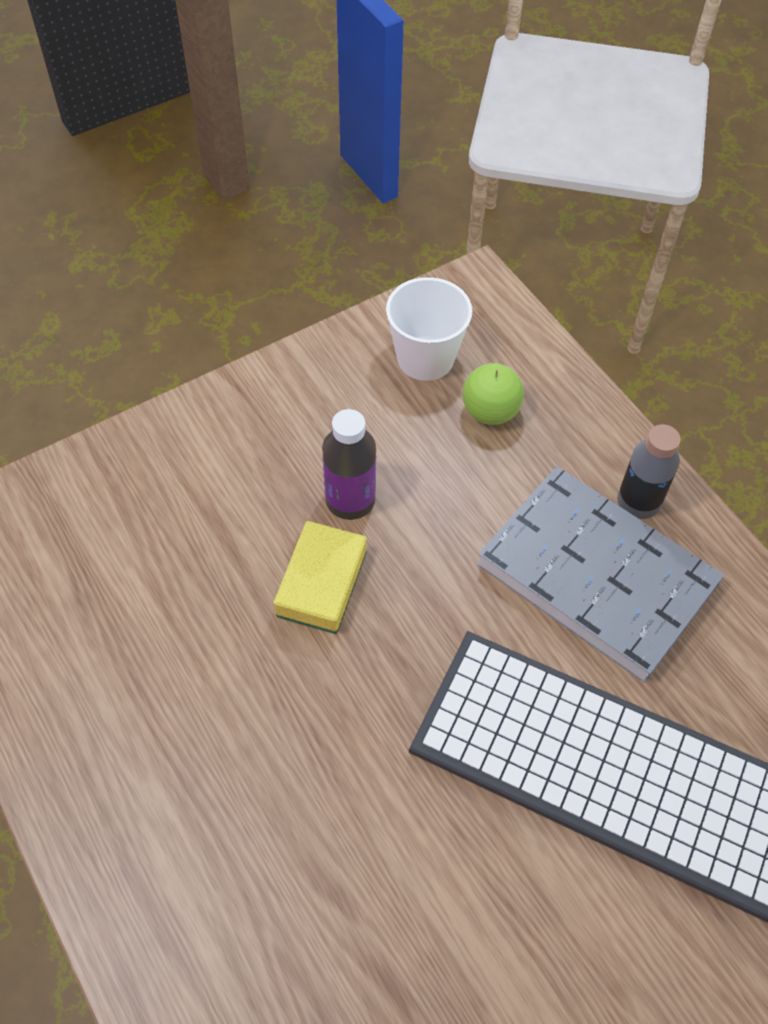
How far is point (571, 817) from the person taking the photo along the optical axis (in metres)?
0.946

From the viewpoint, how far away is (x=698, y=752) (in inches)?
38.39

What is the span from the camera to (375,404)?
1.193 metres

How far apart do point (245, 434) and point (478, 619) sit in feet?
1.060

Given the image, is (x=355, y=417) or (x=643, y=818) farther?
(x=355, y=417)

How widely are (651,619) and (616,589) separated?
0.043 m

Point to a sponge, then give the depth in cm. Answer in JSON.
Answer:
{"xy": [320, 577], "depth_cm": 104.6}

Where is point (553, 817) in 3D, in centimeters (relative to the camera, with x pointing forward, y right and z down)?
(94.8, 14.7, 26.4)

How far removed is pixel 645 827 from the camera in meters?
0.940

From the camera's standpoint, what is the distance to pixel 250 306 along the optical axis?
2.485 m

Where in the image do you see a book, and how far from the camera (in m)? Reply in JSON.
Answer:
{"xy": [600, 572], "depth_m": 1.063}

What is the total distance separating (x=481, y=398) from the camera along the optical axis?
113.8 centimetres

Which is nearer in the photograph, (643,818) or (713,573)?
(643,818)

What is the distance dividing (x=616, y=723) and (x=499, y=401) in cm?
35.0

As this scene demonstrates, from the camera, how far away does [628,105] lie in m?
2.165

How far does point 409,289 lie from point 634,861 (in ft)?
2.040

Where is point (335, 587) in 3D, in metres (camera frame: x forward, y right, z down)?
(1.040, -0.046, 0.072)

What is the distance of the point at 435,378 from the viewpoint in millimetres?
1210

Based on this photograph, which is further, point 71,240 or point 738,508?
point 71,240
